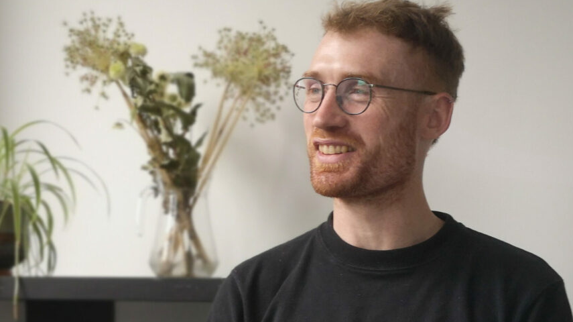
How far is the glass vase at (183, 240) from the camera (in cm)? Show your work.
Endpoints: (170, 192), (170, 278)
True size ≈ 19.3 cm
Size in the image = 278 - 192 = 86 px
Focal length ≈ 850 px
Depth = focal length * true size / size in the image = 850 * 19.3 / 86 = 190.8 cm
